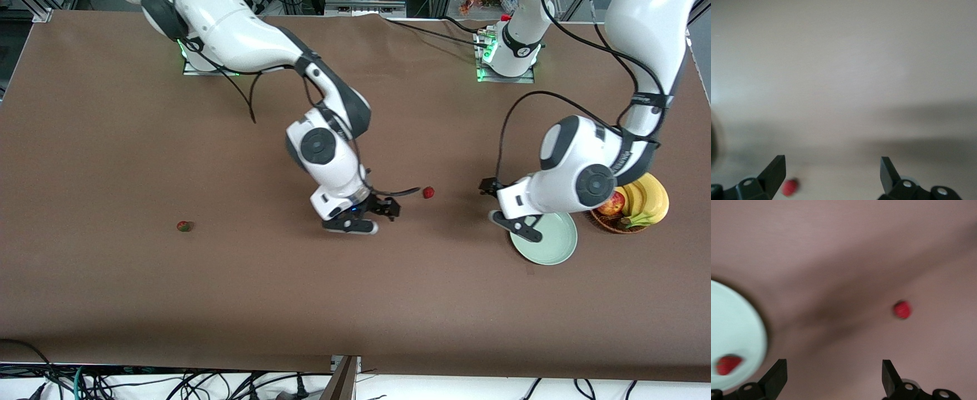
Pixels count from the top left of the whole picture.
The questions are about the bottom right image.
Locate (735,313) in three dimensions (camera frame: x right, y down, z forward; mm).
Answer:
(-176, 18, 257)

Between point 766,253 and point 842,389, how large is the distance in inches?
12.07

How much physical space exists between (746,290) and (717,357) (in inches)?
5.11

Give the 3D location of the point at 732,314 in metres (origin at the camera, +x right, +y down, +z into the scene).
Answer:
(-0.182, 0.020, 0.257)

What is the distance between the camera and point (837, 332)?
12.06 inches

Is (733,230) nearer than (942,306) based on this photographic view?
Yes

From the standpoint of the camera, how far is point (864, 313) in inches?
12.03

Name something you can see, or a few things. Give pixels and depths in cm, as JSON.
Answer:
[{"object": "pale green plate", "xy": [736, 325], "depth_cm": 26.3}]

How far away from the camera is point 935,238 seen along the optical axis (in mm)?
287

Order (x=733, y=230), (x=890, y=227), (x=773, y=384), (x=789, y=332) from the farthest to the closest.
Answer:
(x=789, y=332)
(x=890, y=227)
(x=733, y=230)
(x=773, y=384)

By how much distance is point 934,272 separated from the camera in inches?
12.09

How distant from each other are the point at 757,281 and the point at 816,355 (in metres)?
0.171

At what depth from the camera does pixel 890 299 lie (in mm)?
307

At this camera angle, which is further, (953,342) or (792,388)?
(953,342)

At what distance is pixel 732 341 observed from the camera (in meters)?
0.270

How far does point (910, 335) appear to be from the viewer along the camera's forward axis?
34.1cm

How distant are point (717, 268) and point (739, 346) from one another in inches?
5.20

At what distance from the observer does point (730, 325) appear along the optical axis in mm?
262
